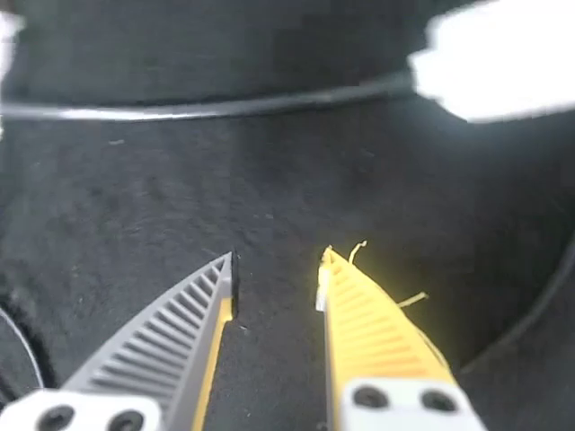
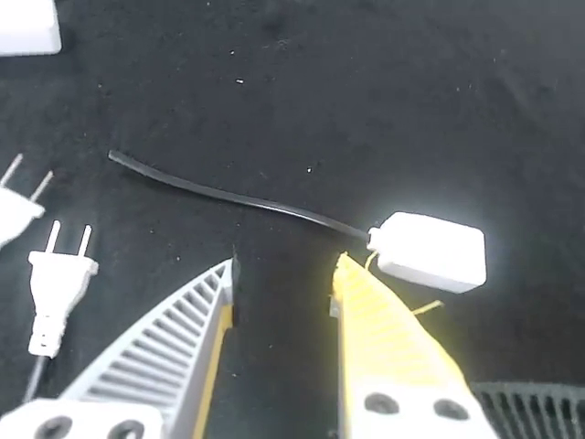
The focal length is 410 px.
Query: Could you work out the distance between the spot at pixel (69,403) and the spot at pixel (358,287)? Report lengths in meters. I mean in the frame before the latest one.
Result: 0.070
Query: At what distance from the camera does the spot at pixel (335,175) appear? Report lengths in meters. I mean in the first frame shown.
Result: 0.153
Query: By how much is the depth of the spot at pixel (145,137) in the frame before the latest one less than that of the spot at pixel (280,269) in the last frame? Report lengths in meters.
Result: 0.059
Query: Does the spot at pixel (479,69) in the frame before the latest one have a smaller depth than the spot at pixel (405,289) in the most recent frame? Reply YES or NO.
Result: YES.
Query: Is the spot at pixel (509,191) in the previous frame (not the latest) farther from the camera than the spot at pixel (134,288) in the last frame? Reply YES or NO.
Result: NO.
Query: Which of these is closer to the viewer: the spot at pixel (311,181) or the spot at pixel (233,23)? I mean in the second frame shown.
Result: spot at pixel (311,181)
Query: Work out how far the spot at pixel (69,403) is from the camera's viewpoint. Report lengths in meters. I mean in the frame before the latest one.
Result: 0.070
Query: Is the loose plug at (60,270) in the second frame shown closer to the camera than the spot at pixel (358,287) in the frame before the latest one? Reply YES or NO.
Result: NO.
